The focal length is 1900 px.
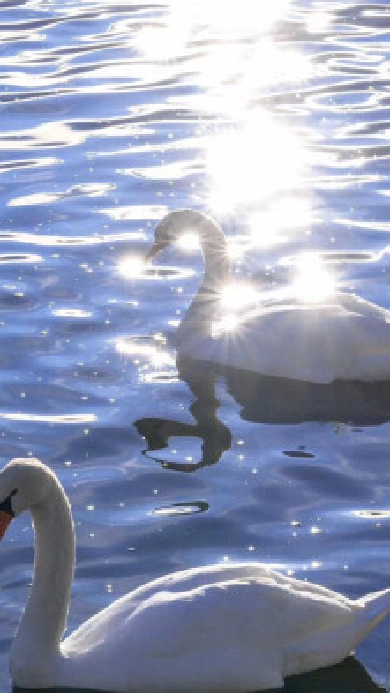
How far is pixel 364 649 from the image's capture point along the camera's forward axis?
31.0 ft

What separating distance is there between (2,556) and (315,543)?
173 cm

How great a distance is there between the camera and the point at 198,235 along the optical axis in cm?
1468

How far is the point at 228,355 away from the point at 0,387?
166 cm

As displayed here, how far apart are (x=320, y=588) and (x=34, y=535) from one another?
1724 millimetres

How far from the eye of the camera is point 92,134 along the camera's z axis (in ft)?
63.1

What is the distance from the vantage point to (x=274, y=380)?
13.3m

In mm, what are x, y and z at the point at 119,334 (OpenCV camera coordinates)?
(-558, -91, 13969)

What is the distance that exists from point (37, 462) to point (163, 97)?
1198 cm

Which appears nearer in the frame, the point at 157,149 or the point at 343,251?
the point at 343,251

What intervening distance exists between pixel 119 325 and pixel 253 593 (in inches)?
214

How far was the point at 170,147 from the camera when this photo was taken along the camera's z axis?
1884cm

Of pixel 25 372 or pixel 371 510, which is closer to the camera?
pixel 371 510

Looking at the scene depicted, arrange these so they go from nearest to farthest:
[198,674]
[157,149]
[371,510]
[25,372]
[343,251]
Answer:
[198,674]
[371,510]
[25,372]
[343,251]
[157,149]

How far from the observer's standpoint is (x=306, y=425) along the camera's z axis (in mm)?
12433

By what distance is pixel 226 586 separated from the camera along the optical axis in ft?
29.3

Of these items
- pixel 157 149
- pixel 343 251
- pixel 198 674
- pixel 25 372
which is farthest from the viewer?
pixel 157 149

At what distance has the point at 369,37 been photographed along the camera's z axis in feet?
75.6

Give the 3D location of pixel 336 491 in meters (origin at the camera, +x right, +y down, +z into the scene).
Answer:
(0.84, 0.86, 11.25)

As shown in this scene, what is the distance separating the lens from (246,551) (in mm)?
10473

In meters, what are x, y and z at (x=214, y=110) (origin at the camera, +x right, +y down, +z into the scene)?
(0.21, -2.51, 20.18)

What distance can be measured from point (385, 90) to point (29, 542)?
11.0 meters

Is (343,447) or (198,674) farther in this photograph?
(343,447)
